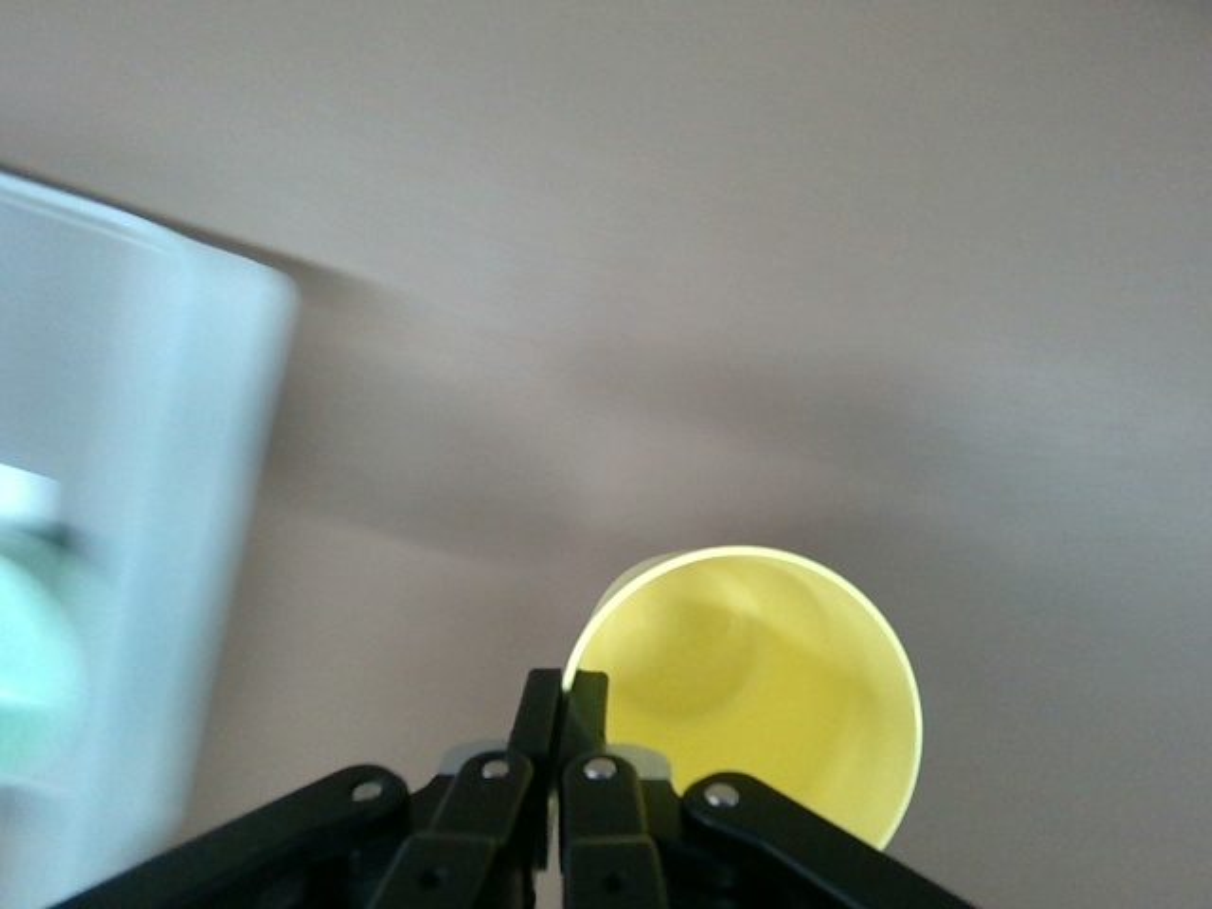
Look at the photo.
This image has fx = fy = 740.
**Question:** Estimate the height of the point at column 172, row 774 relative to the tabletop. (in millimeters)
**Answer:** 0 mm

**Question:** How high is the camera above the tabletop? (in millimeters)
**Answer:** 337 mm

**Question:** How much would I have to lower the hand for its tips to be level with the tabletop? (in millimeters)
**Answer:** 186 mm

